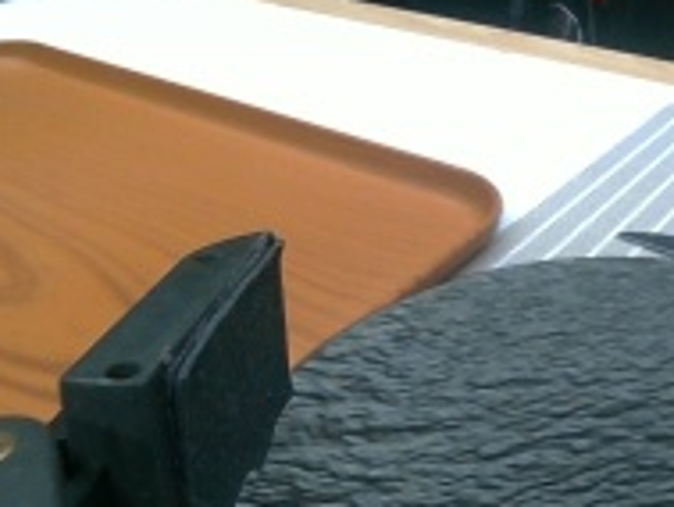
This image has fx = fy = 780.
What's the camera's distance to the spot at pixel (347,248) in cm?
29.6 centimetres.
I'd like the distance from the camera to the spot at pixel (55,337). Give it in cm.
26.9 centimetres.
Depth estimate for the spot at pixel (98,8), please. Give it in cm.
63.6 centimetres.
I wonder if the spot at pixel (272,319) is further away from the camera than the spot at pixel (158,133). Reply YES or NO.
NO.
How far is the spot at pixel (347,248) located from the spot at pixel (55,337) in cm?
10.2 centimetres.
